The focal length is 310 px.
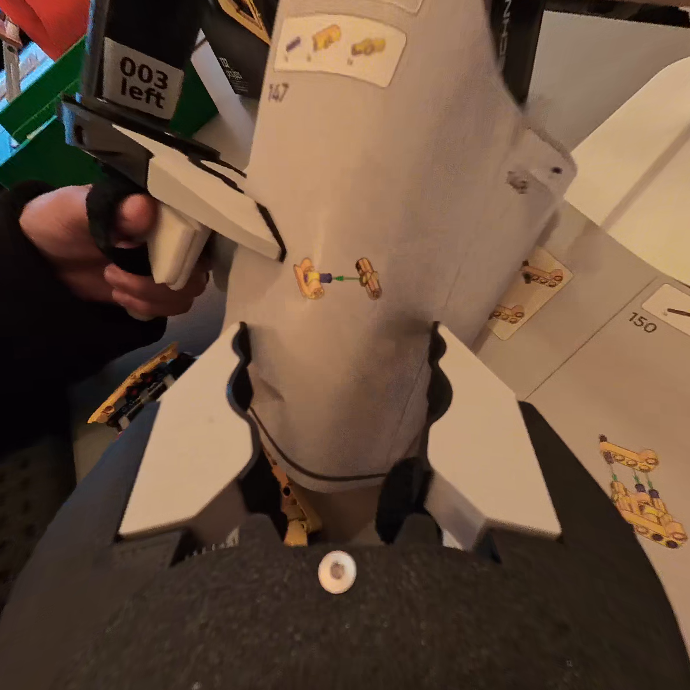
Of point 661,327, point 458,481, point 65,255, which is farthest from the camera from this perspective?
point 65,255

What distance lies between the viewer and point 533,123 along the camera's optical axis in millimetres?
262

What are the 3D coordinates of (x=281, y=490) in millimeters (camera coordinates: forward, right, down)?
(195, -41, 93)

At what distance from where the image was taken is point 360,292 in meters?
0.126

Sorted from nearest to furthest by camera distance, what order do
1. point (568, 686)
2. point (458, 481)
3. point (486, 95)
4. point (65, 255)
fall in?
point (568, 686), point (458, 481), point (486, 95), point (65, 255)

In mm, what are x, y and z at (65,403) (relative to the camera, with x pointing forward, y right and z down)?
(314, -285, 61)

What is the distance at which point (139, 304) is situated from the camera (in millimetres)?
205

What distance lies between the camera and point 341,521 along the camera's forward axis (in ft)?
0.621

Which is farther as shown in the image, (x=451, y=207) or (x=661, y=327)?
(x=661, y=327)

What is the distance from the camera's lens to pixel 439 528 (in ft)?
0.229

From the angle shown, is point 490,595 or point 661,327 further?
point 661,327

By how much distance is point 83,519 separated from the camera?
0.059 m

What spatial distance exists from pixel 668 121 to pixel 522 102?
103mm

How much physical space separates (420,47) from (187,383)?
0.444 ft

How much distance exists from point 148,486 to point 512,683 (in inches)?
2.72

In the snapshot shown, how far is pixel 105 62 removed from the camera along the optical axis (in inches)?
6.78

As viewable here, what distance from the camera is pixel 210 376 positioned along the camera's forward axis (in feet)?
0.322

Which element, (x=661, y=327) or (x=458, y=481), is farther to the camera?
(x=661, y=327)

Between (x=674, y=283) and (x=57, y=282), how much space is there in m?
0.376

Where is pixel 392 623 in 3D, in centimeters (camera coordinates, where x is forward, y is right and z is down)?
(4.3, 0.7, 3.9)

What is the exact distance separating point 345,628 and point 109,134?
183 millimetres

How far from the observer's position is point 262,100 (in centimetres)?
12.8

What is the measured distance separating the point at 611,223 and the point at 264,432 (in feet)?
0.811
